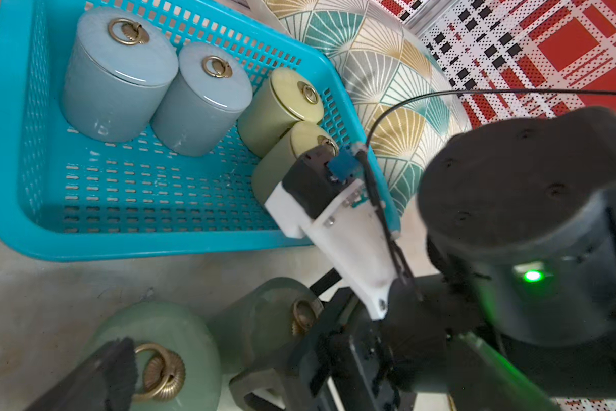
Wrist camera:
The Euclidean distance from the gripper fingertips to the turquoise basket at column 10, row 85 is 0.204m.
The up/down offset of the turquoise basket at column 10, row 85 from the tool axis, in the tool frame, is 0.039m up.
